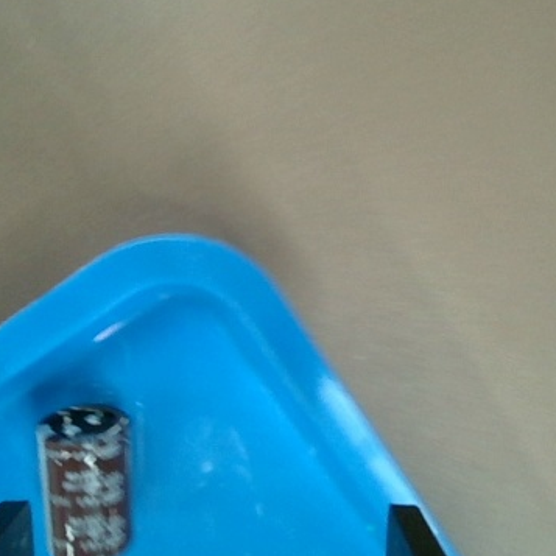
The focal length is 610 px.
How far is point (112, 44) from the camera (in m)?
0.189
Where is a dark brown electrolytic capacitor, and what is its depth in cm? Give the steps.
Pixel: (87, 485)
Endpoints: (45, 486), (130, 485)
Apparent size = √((130 - 45)² + (486 - 485)²) = 85 px
Actual size ≈ 2.7 cm
Depth = focal length · actual size / apparent size = 610 · 2.7 / 85 = 19.4 cm
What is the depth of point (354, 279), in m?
0.211
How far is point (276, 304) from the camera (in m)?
0.178
